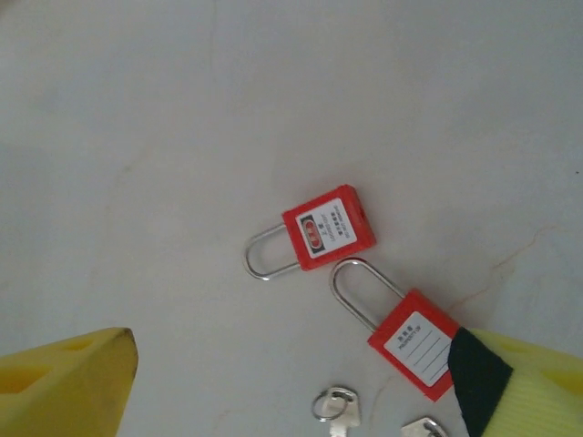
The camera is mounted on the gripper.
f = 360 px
Q1. Please tell me the depth of the keys at column 336, row 404 as seen from the camera. Report lengths in millimetres. Format: JSON
A1. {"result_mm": 225}

Q2. Say the depth of point column 271, row 61. Report lengths in millimetres. Format: JSON
A2. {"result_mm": 249}

Q3. What's the distance to point column 296, row 149 from the camera position, in millimetres? Format: JSON
A3. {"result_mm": 240}

